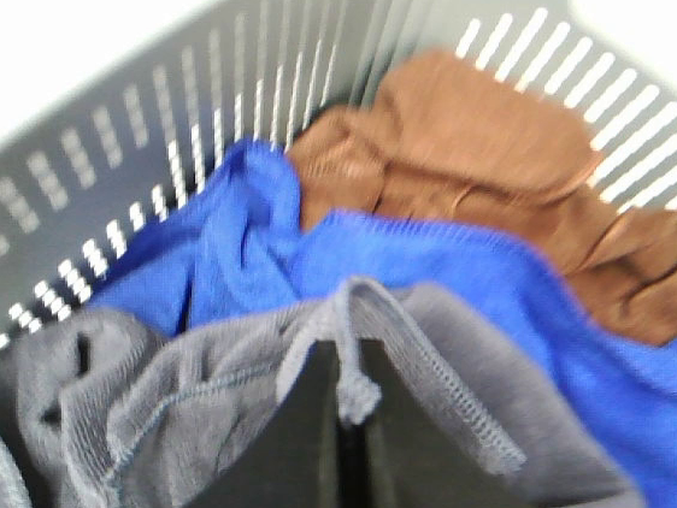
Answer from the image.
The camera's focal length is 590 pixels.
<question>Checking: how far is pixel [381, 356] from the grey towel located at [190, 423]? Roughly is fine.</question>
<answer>10 cm</answer>
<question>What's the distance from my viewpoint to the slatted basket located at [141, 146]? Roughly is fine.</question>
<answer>19 cm</answer>
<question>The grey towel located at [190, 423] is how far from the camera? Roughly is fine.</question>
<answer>19 cm</answer>
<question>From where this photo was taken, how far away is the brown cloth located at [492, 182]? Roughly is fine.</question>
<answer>25 cm</answer>
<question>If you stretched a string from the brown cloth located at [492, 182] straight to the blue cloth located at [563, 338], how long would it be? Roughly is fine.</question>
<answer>7 cm</answer>
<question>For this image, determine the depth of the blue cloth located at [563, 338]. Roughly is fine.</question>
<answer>25 cm</answer>
